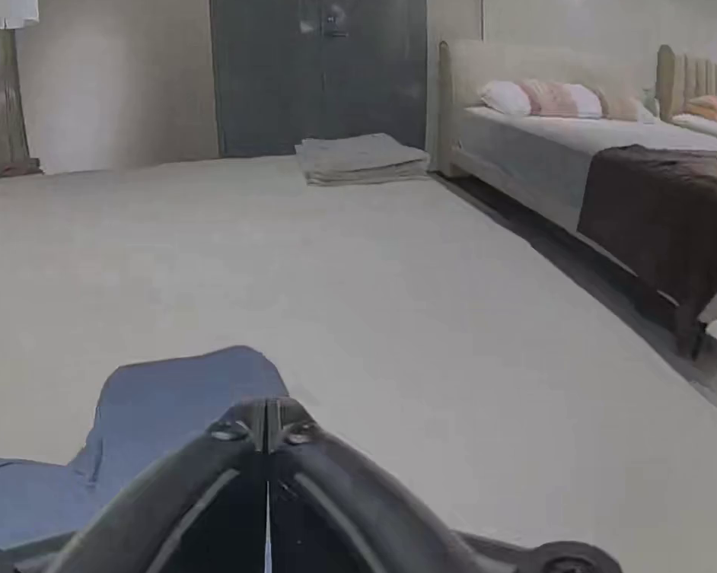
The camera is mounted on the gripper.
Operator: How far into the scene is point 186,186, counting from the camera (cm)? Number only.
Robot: 95.7
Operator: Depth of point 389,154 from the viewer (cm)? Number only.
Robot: 105.5
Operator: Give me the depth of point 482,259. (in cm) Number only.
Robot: 66.0
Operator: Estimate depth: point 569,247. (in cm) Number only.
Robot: 189.5
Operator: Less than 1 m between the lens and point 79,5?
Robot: No.
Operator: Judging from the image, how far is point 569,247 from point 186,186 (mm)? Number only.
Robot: 1690
